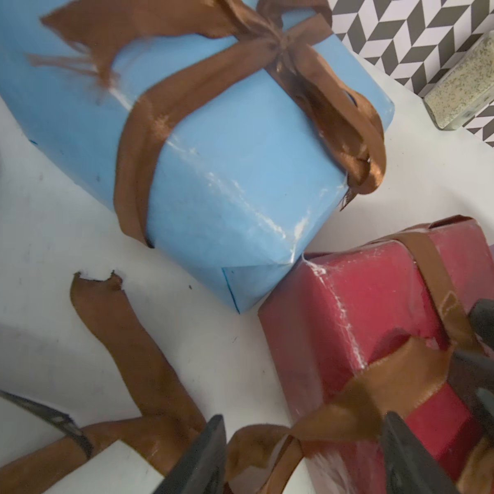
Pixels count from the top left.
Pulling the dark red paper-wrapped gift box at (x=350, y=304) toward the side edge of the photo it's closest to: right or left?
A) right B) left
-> A
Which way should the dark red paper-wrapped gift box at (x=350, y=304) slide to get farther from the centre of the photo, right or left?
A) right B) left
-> A
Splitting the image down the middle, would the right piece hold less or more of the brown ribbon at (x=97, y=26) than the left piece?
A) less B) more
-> A
